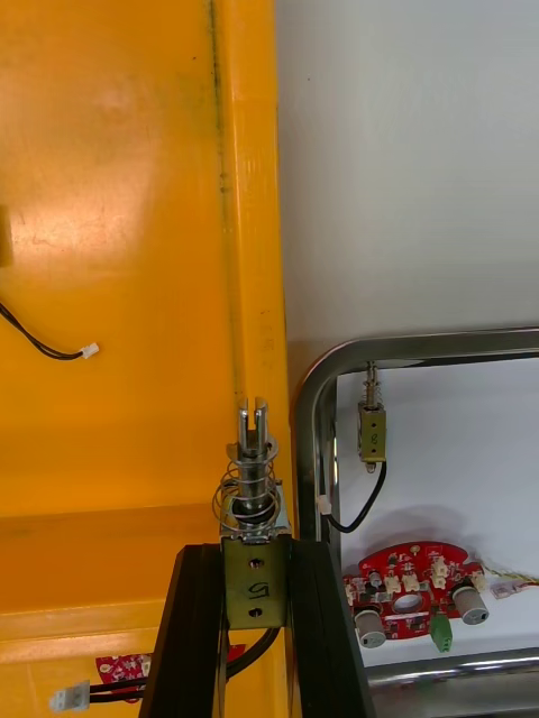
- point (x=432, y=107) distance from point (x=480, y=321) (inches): 4.5
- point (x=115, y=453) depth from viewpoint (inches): 9.7
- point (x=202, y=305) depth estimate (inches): 9.0
